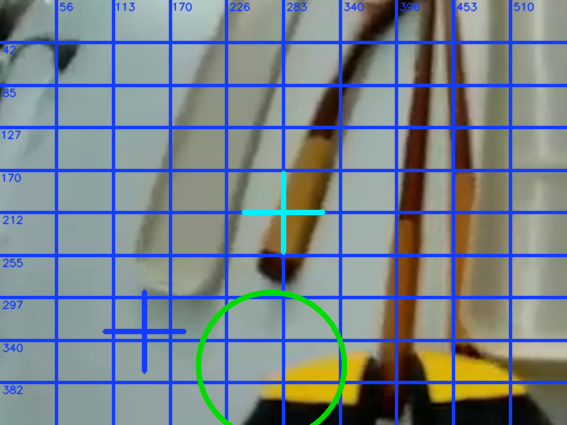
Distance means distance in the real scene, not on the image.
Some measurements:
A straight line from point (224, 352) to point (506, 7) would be 7 inches long.
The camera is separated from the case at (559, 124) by 5 inches.
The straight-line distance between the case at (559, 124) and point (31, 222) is 14 inches.
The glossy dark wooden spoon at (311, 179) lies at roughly 6 inches from the camera.
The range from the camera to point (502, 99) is 5 inches.
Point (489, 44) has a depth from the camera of 5 inches.
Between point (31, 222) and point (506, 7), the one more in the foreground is point (506, 7).
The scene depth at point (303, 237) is 6 inches.
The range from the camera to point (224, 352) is 6 inches.
